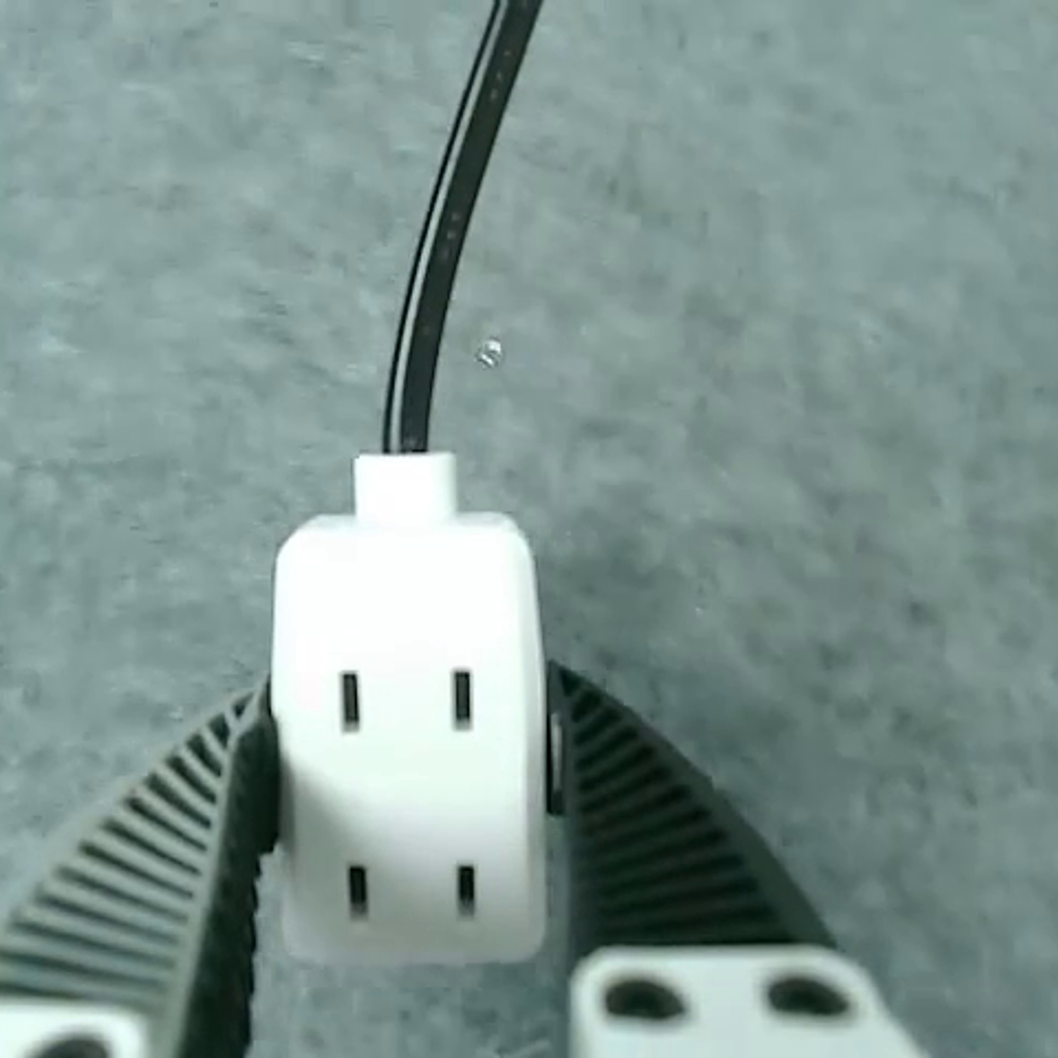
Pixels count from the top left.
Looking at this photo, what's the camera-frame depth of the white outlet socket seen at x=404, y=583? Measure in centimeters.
Roughly 10.9 centimeters.

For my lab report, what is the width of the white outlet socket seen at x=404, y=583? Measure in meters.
Roughly 0.030 meters.

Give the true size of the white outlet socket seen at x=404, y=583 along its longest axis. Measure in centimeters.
Roughly 5.6 centimeters.

